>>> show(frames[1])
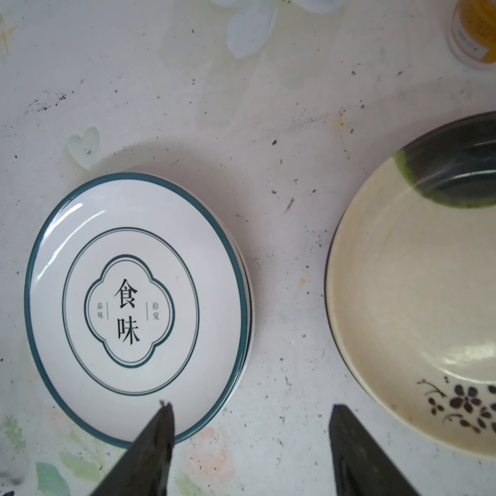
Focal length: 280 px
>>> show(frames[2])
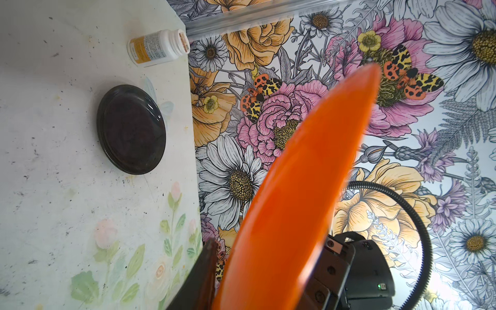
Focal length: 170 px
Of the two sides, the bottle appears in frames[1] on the right.
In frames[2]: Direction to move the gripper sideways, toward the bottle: left.
